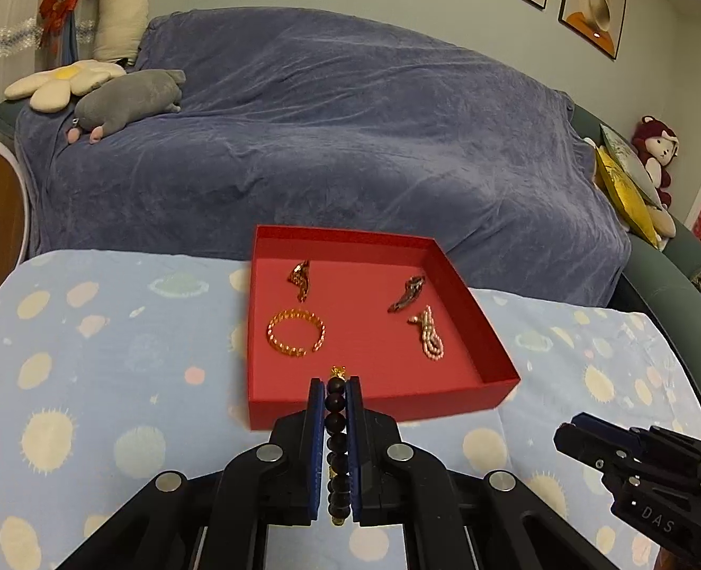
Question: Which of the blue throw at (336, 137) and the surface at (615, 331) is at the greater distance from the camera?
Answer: the blue throw at (336, 137)

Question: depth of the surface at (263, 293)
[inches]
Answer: 14.2 inches

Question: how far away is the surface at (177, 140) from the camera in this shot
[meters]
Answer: 0.745 meters

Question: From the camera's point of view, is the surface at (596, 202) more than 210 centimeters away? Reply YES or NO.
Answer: NO

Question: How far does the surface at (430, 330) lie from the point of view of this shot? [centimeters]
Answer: 35.4 centimeters

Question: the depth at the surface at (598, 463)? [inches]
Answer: 4.8 inches

